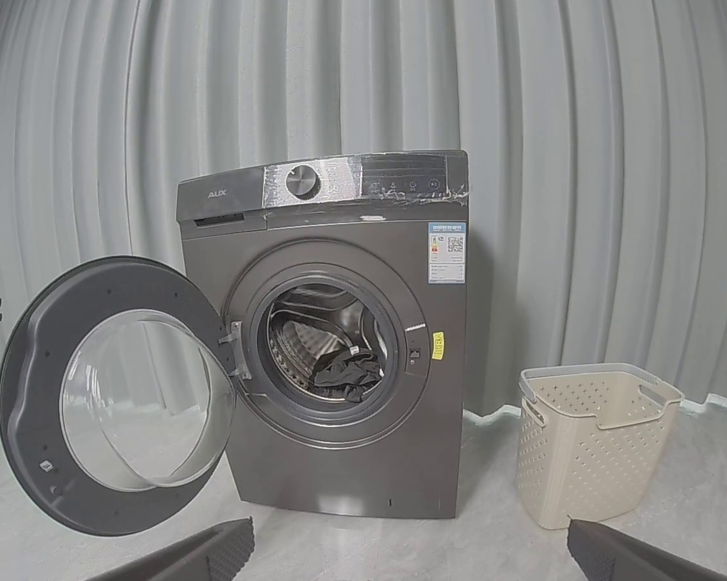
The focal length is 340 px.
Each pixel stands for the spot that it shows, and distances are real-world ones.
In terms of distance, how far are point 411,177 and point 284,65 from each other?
913 millimetres

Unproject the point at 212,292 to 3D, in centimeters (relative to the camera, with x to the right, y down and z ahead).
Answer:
(-32.3, -0.2, 70.7)

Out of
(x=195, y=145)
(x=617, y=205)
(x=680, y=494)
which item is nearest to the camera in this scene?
(x=680, y=494)

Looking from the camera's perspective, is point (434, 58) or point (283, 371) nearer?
point (283, 371)

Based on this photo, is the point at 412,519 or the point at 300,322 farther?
the point at 300,322

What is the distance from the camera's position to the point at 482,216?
1093mm

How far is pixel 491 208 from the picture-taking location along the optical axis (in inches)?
42.44

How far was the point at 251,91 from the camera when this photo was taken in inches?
44.66

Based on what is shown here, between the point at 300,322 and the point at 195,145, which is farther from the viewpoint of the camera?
the point at 195,145

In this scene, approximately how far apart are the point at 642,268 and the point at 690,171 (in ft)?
1.43

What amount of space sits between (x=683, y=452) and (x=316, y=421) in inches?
49.54

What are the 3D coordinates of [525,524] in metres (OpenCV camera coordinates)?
(0.399, 0.578, 0.652)

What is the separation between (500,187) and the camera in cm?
105.3

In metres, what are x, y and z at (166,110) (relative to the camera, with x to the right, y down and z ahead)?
(-0.762, -0.716, 1.174)

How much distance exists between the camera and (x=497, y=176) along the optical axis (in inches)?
41.43

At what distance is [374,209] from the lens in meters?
0.61

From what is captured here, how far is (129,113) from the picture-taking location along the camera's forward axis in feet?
3.86

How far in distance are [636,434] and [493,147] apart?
0.94 m

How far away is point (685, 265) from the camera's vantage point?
0.96 metres

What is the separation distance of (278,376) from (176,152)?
3.322 ft

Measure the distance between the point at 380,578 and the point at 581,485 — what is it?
19.84 inches

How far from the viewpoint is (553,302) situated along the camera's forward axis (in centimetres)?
109.7

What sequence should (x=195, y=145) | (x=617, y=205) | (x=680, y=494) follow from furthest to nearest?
(x=195, y=145)
(x=617, y=205)
(x=680, y=494)
